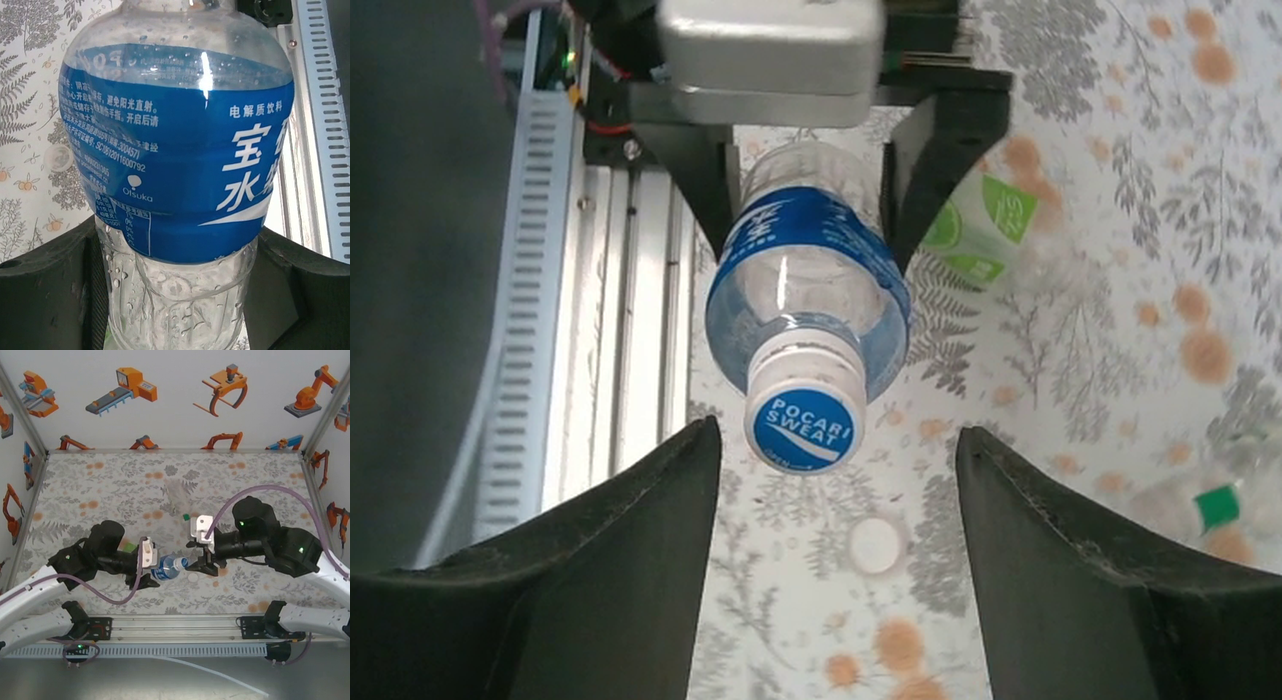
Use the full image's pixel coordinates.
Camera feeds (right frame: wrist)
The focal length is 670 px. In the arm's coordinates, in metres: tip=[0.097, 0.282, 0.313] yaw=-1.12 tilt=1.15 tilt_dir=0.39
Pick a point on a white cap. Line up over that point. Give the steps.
White cap: at (877, 542)
Spot straight below the gripper: (830, 448)
Gap right in the picture ≈ 0.062 m
Gap up in the picture ≈ -0.022 m
Picture right, in the arm's axes = (cos(yaw), sin(yaw)) = (cos(-1.12), sin(-1.12)) = (0.436, -0.900)
Picture up, in the arm's axes = (-sin(yaw), cos(yaw)) = (0.900, 0.436)
Move = gap right · picture right + gap up · picture up = 0.062 · (0.436, -0.900) + (-0.022) · (0.900, 0.436) = (0.007, -0.065) m
Target = tip + move = (0.097, 0.282) + (0.007, -0.065) = (0.104, 0.217) m
Distance to move = √(0.007² + (-0.065)²) = 0.065 m
Lined up before moving (within 0.02 m)? 0.065 ≥ 0.02, so no
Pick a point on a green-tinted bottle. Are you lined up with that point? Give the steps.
Green-tinted bottle: at (980, 228)
Spot straight below the gripper: (830, 448)
Gap right in the picture ≈ 0.122 m
Gap up in the picture ≈ 0.178 m
Picture right, in the arm's axes = (cos(yaw), sin(yaw)) = (cos(-1.12), sin(-1.12)) = (0.436, -0.900)
Picture up, in the arm's axes = (-sin(yaw), cos(yaw)) = (0.900, 0.436)
Move = gap right · picture right + gap up · picture up = 0.122 · (0.436, -0.900) + 0.178 · (0.900, 0.436) = (0.213, -0.032) m
Target = tip + move = (0.097, 0.282) + (0.213, -0.032) = (0.310, 0.250) m
Distance to move = √(0.213² + (-0.032)²) = 0.215 m
Lined up (within 0.02 m)? 0.215 ≥ 0.02, so no
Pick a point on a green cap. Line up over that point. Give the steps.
Green cap: at (1216, 504)
Spot straight below the gripper: (830, 448)
Gap right in the picture ≈ 0.275 m
Gap up in the picture ≈ 0.003 m
Picture right, in the arm's axes = (cos(yaw), sin(yaw)) = (cos(-1.12), sin(-1.12)) = (0.436, -0.900)
Picture up, in the arm's axes = (-sin(yaw), cos(yaw)) = (0.900, 0.436)
Move = gap right · picture right + gap up · picture up = 0.275 · (0.436, -0.900) + 0.003 · (0.900, 0.436) = (0.123, -0.246) m
Target = tip + move = (0.097, 0.282) + (0.123, -0.246) = (0.220, 0.036) m
Distance to move = √(0.123² + (-0.246)²) = 0.275 m
Lined up before moving (within 0.02 m)? 0.275 ≥ 0.02, so no
